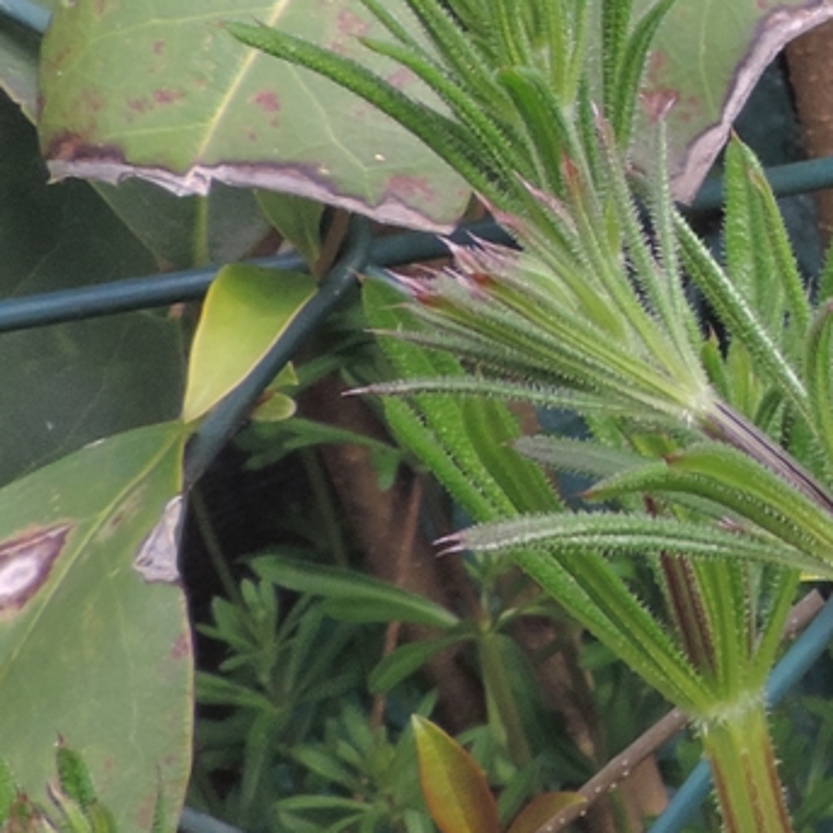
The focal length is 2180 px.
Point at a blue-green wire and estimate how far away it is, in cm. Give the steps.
Pixel: (277, 354)
Endpoints: (185, 485), (369, 226)
Apparent span = √((369 − 185)² + (485 − 226)²) = 318 px
Physical span ≈ 3.2 cm
Distance = focal length × physical span ÷ apparent span = 2180 × 3.2 ÷ 318 = 21.9 cm
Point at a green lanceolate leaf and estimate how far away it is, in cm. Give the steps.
Pixel: (625, 536)
Endpoints: (456, 536), (824, 570)
Apparent span = √((824 − 456)² + (570 − 536)²) = 370 px
Physical span ≈ 2.5 cm
Distance = focal length × physical span ÷ apparent span = 2180 × 2.5 ÷ 370 = 14.7 cm
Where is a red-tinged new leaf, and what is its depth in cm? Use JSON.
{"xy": [456, 793], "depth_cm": 22.2}
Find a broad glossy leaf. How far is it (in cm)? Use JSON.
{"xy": [211, 81], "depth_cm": 20.3}
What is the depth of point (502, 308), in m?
0.151
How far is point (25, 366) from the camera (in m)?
0.249
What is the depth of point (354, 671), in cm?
30.3
